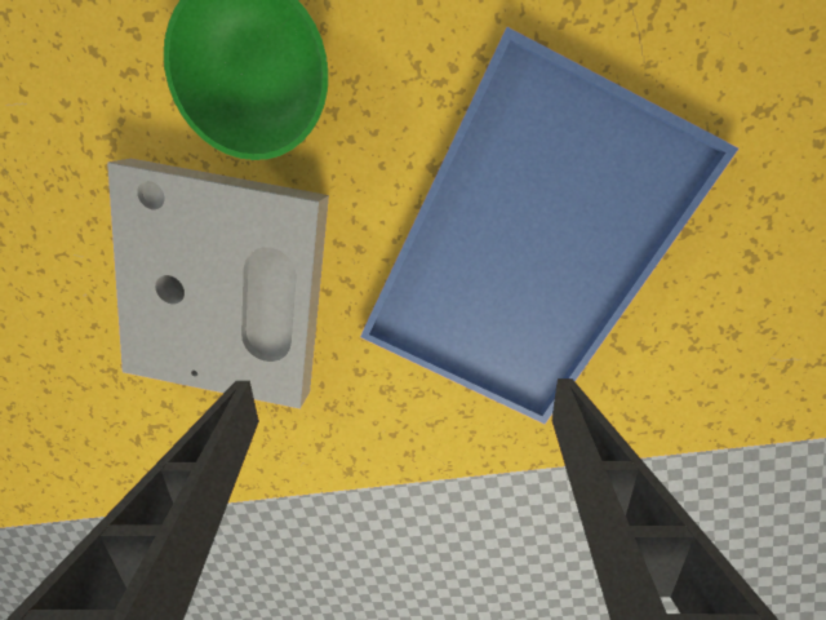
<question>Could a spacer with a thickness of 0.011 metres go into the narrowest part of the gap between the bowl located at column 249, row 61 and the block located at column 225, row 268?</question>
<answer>yes</answer>
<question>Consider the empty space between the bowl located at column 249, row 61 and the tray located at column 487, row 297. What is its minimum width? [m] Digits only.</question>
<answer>0.065</answer>
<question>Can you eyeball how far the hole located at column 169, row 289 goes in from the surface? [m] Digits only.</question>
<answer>0.018</answer>
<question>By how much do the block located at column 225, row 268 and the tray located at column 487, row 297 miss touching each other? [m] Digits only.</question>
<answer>0.030</answer>
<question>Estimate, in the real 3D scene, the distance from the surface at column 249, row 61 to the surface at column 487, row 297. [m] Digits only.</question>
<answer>0.179</answer>
